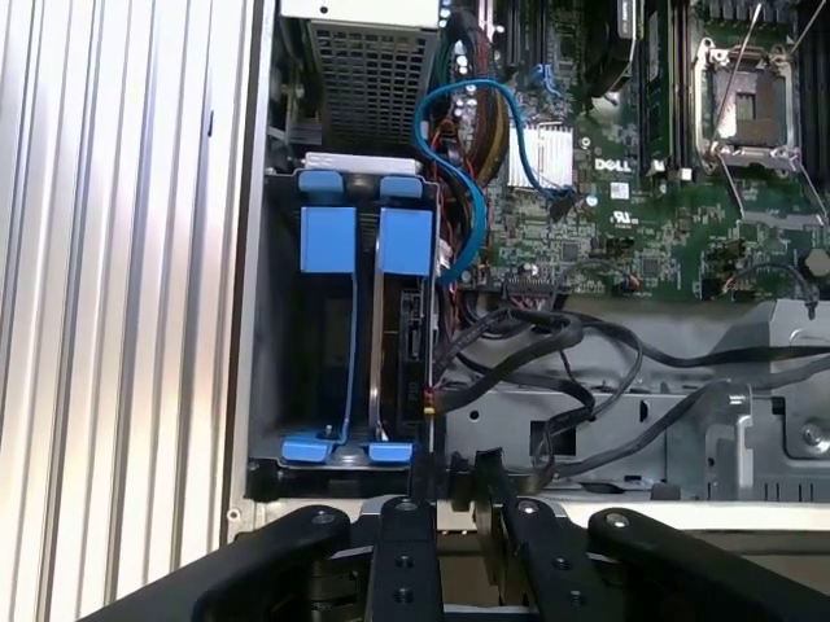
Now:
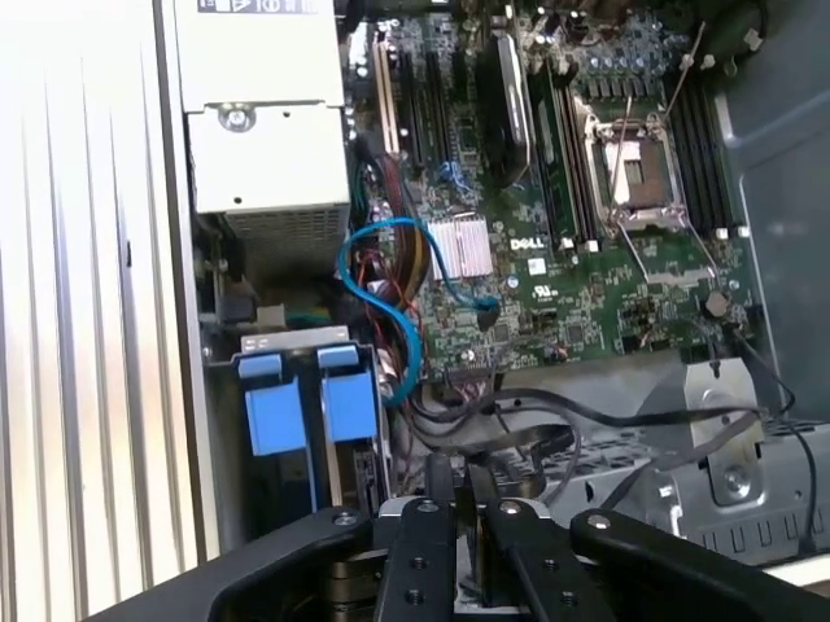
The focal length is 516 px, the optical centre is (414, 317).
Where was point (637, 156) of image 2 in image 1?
[752, 89]
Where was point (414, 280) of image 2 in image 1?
[489, 165]
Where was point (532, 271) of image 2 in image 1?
[613, 195]
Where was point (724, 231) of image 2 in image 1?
out of view
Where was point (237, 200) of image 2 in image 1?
[324, 9]
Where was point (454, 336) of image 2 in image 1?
[520, 247]
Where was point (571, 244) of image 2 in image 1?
[662, 168]
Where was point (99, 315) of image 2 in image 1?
[174, 175]
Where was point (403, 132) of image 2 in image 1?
[500, 29]
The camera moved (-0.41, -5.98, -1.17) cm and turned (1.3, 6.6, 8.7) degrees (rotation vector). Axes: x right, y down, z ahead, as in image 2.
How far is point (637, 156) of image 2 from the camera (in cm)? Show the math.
Match in image 1: (752, 89)
Lens distortion: small
Without the rotation = (752, 89) rotated by (-1.3, -6.6, -8.7) degrees = (636, 75)
Parallax in y = 75 − 156 = -81 px
Pixels from centre = 75 − 317 = -242 px
Depth = (focal length × move down − pixels from centre × move ahead) / parallax = (516 × (-5.98) − (-242) × (-1.17)) / (-81) = (-3085.68 − 283.14) / (-81) = -3368.82 / (-81) = 41.6 cm
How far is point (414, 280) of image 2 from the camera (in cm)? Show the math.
Match in image 1: (489, 165)
Lens distortion: small
Without the rotation = (489, 165) rotated by (-1.3, -6.6, -8.7) degrees = (406, 174)
Parallax in y = 174 − 280 = -106 px
Pixels from centre = 174 − 317 = -143 px
Depth = (focal length × move down − pixels from centre × move ahead) / parallax = (516 × (-5.98) − (-143) × (-1.17)) / (-106) = (-3085.68 − 167.31) / (-106) = -3252.99 / (-106) = 30.7 cm
